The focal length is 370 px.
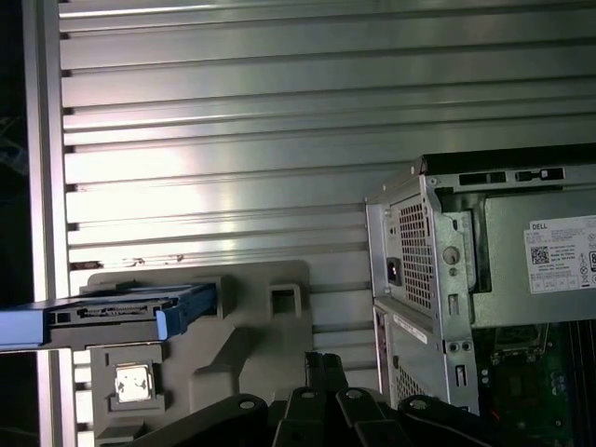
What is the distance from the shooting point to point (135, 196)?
1.222 feet

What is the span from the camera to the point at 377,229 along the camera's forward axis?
363mm

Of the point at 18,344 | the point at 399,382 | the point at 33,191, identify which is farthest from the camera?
the point at 33,191

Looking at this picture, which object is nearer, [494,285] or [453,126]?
[494,285]

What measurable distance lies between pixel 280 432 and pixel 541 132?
422mm

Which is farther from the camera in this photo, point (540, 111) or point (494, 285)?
point (540, 111)

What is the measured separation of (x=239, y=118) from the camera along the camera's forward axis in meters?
0.38

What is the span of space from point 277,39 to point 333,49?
0.198ft

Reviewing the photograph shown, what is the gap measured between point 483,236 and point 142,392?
0.32m

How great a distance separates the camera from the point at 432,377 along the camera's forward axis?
21.7 cm

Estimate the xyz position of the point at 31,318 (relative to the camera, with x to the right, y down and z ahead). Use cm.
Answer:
(-15.2, 5.2, 20.8)

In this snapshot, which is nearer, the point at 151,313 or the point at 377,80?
the point at 151,313

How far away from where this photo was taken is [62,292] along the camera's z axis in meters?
0.37

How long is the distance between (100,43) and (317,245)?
0.31 m

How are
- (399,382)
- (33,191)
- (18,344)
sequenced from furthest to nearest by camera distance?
(33,191)
(399,382)
(18,344)

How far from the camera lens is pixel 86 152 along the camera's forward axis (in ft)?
1.23

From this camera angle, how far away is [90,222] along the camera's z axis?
0.37 m

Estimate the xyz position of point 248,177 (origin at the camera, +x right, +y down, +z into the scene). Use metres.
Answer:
(-0.051, -0.052, 0.375)

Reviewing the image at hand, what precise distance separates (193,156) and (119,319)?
0.21 m

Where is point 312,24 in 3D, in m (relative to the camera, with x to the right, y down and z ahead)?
(0.015, -0.214, 0.384)

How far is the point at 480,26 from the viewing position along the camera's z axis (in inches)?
15.22

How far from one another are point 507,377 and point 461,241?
23.1 centimetres

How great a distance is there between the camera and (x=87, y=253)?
1.212ft
